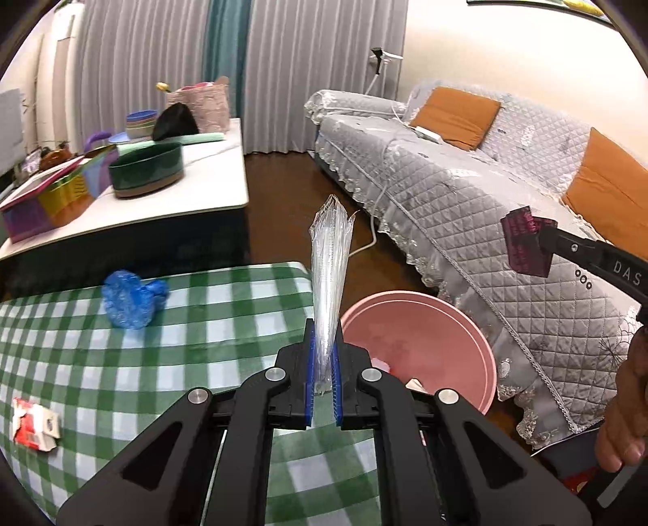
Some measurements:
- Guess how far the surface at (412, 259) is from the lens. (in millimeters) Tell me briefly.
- Roughly 788 millimeters.
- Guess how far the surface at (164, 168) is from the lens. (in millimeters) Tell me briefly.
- Roughly 312 millimeters.
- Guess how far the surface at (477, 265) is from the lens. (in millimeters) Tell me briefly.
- Roughly 538 millimeters.
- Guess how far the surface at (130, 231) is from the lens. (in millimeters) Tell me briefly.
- Roughly 254 millimeters.
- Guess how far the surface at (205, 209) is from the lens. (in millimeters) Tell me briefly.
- Roughly 281 millimeters.
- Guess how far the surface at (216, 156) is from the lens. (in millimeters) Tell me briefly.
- Roughly 475 millimeters.
